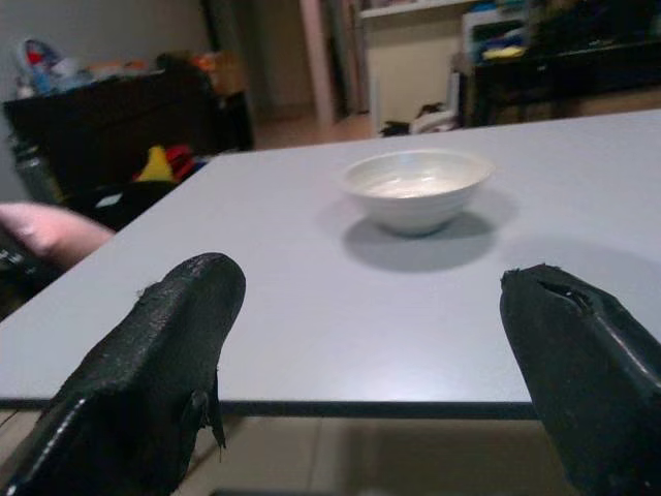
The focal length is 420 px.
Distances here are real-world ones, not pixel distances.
Can you measure the spot at <569, 279> to the spot at <360, 197>? -> 315 mm
Would you say the spot at <305, 465> or the spot at <360, 197> is farther from the camera? -> the spot at <305, 465>
how much deeper in the frame is the spot at <371, 186> than the spot at <537, 310> -> 390 mm
